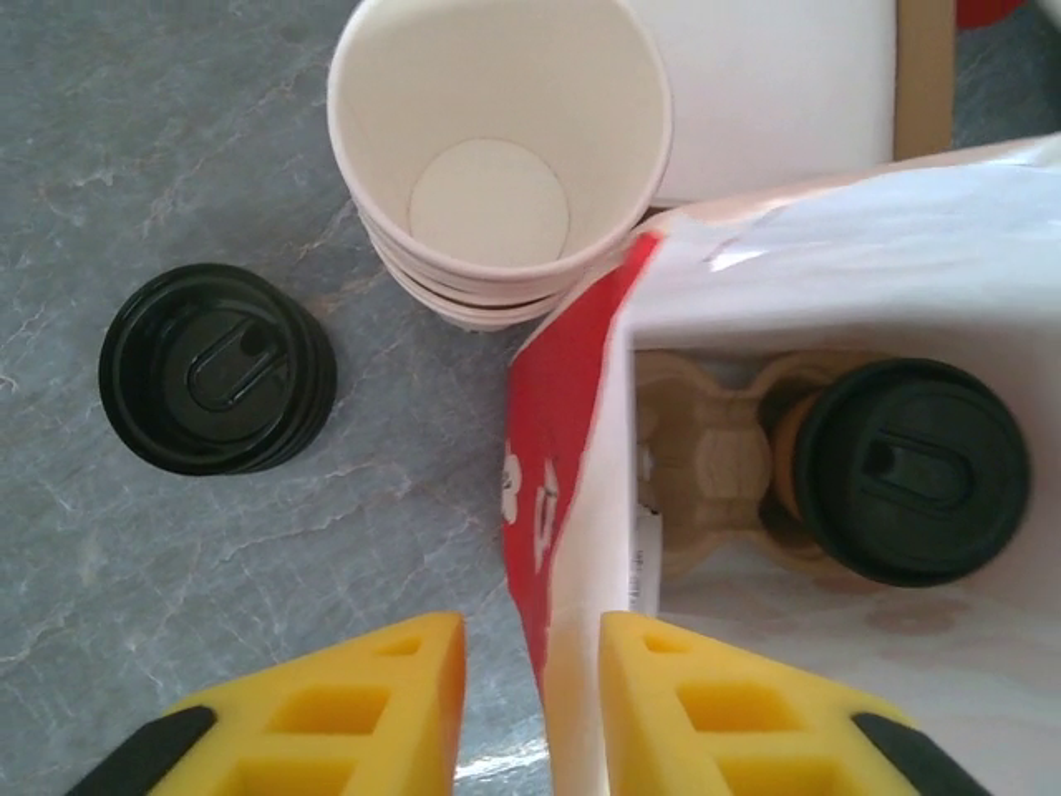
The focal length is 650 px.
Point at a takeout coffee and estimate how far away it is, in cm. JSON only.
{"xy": [904, 473], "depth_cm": 23.6}
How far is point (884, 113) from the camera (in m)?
0.35
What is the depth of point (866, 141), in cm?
34.7
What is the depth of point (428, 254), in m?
0.16
